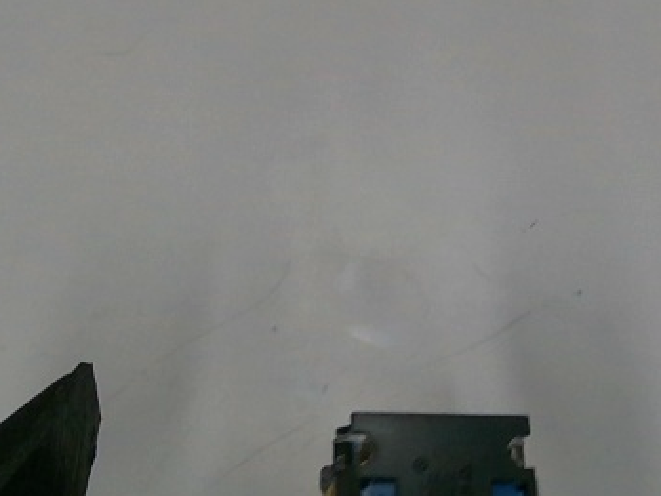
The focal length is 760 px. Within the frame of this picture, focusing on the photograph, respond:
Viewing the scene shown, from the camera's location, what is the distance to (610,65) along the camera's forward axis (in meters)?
0.284

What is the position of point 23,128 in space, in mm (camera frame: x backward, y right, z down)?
(-260, -106, -41)

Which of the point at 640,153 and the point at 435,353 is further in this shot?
the point at 640,153

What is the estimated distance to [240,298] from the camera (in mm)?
233

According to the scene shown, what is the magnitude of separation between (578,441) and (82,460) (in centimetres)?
15.8

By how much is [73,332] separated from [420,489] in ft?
0.441

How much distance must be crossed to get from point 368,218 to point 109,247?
8.3 cm

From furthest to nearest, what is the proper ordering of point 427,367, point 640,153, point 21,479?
point 640,153 > point 427,367 > point 21,479

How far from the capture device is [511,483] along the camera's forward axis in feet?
0.426

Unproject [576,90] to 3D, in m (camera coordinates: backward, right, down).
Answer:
(-0.277, 0.090, -0.057)

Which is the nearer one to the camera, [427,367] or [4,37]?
[427,367]

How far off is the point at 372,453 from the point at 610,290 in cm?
13.5

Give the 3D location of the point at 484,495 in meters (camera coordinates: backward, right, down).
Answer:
(-0.129, 0.026, 0.042)

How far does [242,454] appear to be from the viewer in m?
0.210

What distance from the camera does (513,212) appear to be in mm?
250

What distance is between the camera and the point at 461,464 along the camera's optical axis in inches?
5.15

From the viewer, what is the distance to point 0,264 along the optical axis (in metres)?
0.236

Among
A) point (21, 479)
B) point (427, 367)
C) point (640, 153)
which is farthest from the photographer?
point (640, 153)

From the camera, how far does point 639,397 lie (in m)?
0.221

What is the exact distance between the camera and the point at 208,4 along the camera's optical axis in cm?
29.1

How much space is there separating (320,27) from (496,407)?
15.5cm

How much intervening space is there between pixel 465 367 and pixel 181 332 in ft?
0.278

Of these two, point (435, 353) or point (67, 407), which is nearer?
point (67, 407)
